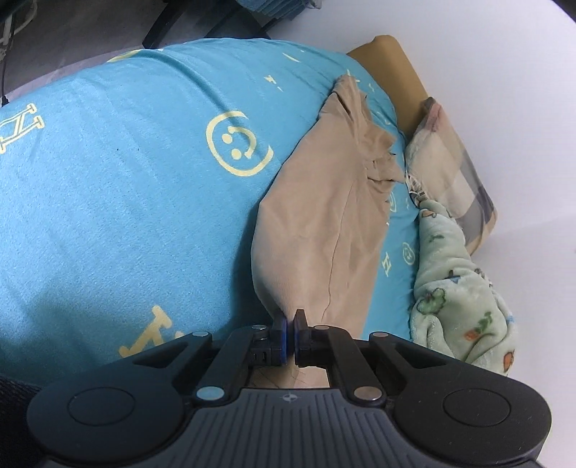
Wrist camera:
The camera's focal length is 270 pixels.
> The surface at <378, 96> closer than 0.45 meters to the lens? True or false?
False
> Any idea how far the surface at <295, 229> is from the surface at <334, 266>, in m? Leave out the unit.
0.068
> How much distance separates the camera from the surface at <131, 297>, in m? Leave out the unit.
0.148
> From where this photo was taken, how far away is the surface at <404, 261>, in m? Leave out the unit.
0.631
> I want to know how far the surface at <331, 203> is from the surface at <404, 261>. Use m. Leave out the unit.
0.403
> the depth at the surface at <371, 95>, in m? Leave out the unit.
0.713
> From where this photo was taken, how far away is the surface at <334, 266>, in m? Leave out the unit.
0.289
